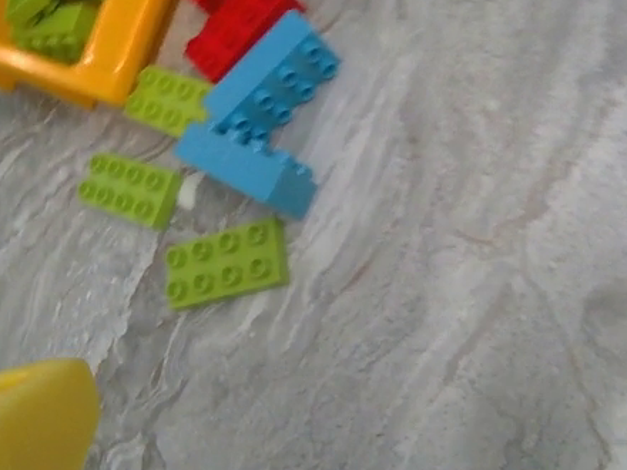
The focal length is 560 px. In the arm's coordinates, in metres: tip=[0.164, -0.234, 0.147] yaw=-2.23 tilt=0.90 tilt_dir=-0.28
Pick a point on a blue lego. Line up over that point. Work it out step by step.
Blue lego: pixel (280, 73)
Where the gripper would land: (527, 393)
Gap right in the picture ~ -0.092 m
Gap up in the picture ~ 0.140 m
Picture right, in the arm's axes = (cos(yaw), sin(yaw)) = (cos(-2.23), sin(-2.23)) = (-0.612, -0.790)
Picture up, in the arm's axes = (-sin(yaw), cos(yaw)) = (0.790, -0.612)
Move = gap right * picture right + gap up * picture up = -0.092 * (-0.612, -0.790) + 0.140 * (0.790, -0.612) = (0.167, -0.013) m
Goal = tip + move = (0.164, -0.234) + (0.167, -0.013) = (0.331, -0.247) m
Length of the move = sqrt(0.167**2 + (-0.013)**2) = 0.168 m
Lined up before the move (within 0.02 m)? 0.168 >= 0.02, so no
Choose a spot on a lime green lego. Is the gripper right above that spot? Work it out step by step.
Lime green lego: pixel (241, 259)
Where the gripper would land: (527, 393)
Gap right in the picture ~ -0.122 m
Gap up in the picture ~ 0.060 m
Picture right, in the arm's axes = (cos(yaw), sin(yaw)) = (cos(-2.23), sin(-2.23)) = (-0.612, -0.790)
Picture up, in the arm's axes = (-sin(yaw), cos(yaw)) = (0.790, -0.612)
Move = gap right * picture right + gap up * picture up = -0.122 * (-0.612, -0.790) + 0.060 * (0.790, -0.612) = (0.122, 0.060) m
Goal = tip + move = (0.164, -0.234) + (0.122, 0.060) = (0.286, -0.174) m
Length of the move = sqrt(0.122**2 + 0.060**2) = 0.136 m
Lined up (within 0.02 m)? 0.136 >= 0.02, so no
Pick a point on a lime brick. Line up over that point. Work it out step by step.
Lime brick: pixel (166, 101)
Where the gripper would land: (527, 393)
Gap right in the picture ~ -0.170 m
Gap up in the picture ~ 0.148 m
Picture right, in the arm's axes = (cos(yaw), sin(yaw)) = (cos(-2.23), sin(-2.23)) = (-0.612, -0.790)
Picture up, in the arm's axes = (-sin(yaw), cos(yaw)) = (0.790, -0.612)
Move = gap right * picture right + gap up * picture up = -0.170 * (-0.612, -0.790) + 0.148 * (0.790, -0.612) = (0.221, 0.044) m
Goal = tip + move = (0.164, -0.234) + (0.221, 0.044) = (0.385, -0.190) m
Length of the move = sqrt(0.221**2 + 0.044**2) = 0.225 m
Lined up before the move (within 0.02 m)? 0.225 >= 0.02, so no
